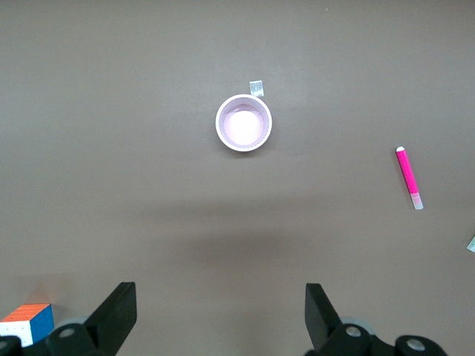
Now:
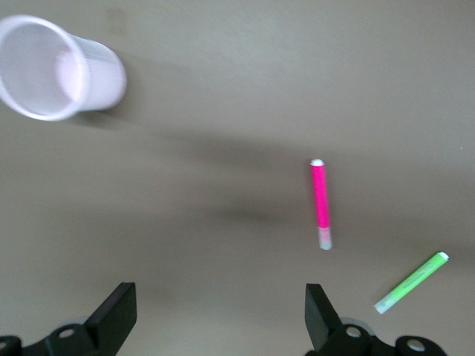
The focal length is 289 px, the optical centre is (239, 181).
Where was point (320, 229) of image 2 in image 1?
[412, 195]
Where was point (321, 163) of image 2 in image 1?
[402, 148]
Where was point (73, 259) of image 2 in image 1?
[238, 259]
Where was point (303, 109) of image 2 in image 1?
[382, 116]
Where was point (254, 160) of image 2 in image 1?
[357, 156]
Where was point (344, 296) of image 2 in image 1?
[442, 244]
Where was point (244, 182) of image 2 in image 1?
[353, 173]
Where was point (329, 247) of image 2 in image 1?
[421, 207]
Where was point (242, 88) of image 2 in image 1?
[341, 111]
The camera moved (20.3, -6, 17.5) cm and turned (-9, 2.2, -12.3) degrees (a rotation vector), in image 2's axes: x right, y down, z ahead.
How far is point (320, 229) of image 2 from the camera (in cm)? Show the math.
In image 1: (412, 195)
Lens distortion: small
Corrected for the turn = (412, 195) rotated by (9, -2.2, 12.3) degrees = (395, 185)
Disparity in x = 395 - 320 = 75 px
Pixels from centre = 395 - 239 = 156 px
Depth = (focal length * move right - pixels from centre * move ahead) / disparity = (289 * 20.3 - 156 * 17.5) / 75 = (5866.7 - 2730) / 75 = 3136.7 / 75 = 41.8 cm
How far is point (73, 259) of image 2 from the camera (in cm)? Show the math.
In image 1: (238, 259)
Lens distortion: small
Corrected for the turn = (238, 259) rotated by (9, -2.2, 12.3) degrees = (216, 209)
Disparity in x = 216 - 73 = 143 px
Pixels from centre = 216 - 239 = -23 px
Depth = (focal length * move right - pixels from centre * move ahead) / disparity = (289 * 20.3 - (-23) * 17.5) / 143 = (5866.7 - (-402.5)) / 143 = 6269.2 / 143 = 43.8 cm
